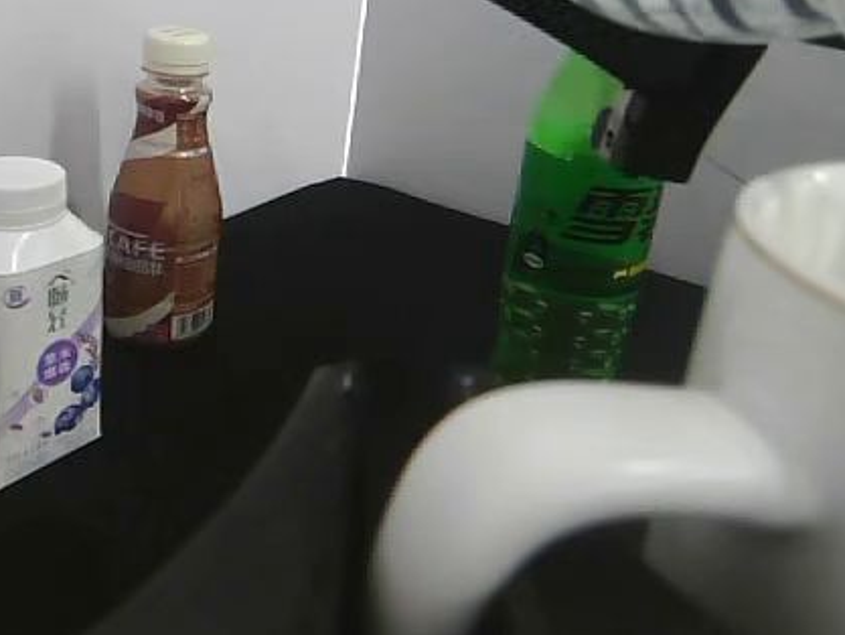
With the gripper camera view in mind, would the bottle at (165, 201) be narrower than 3 centimeters?
no
Horizontal centring check: should the bottle move left or right, with the camera held still?
right
